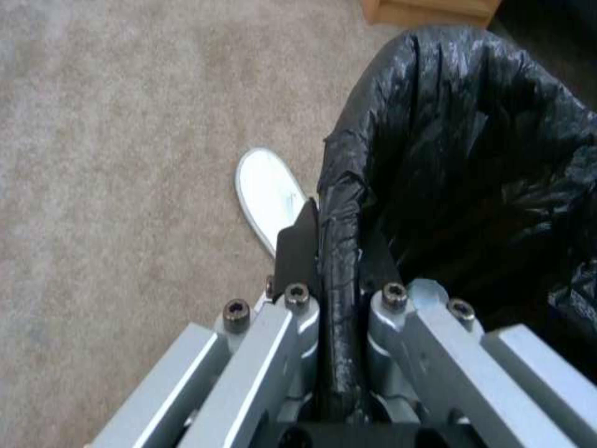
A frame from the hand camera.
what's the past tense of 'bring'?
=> The past tense of 'bring' is 'brought'.
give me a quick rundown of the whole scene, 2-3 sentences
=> A metal gripper has its jaws on either side of the rim of an open container lined with a black plastic bag. The floor is beige carpet, with a flat white rounded object next to the container. Part of something wooden shows at the top edge.
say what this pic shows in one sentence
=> A two-jaw gripper straddles the edge of a black plastic liner in an open container on a beige carpet.
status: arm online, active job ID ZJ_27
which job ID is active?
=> ZJ_27
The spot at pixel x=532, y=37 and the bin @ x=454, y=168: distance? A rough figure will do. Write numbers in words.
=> One thousand two hundred fifteen millimetres.
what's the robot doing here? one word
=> Gripping
